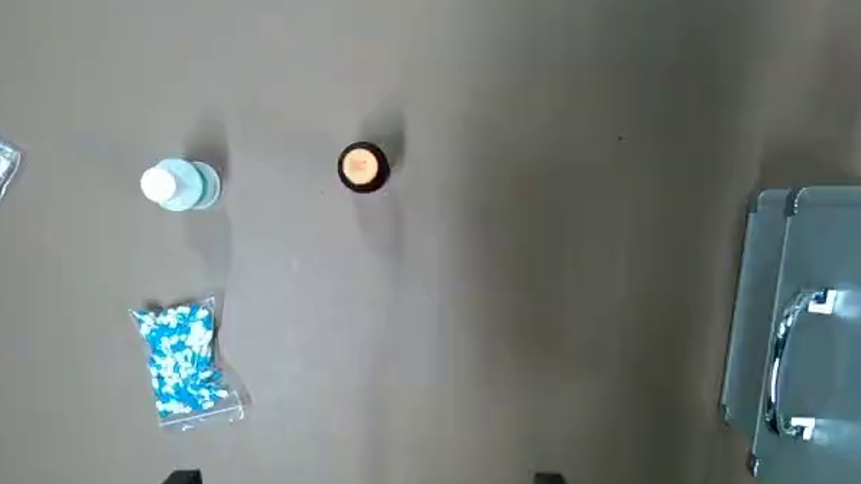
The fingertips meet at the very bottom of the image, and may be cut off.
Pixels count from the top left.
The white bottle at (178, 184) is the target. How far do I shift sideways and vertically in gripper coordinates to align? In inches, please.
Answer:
left 7.3 / up 4.2
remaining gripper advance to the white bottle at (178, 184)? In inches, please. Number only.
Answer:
13.0
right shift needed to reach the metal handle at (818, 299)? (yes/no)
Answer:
yes
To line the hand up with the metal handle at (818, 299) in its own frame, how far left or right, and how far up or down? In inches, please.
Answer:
right 11.5 / up 0.9
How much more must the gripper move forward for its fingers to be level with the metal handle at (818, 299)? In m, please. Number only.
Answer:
0.236
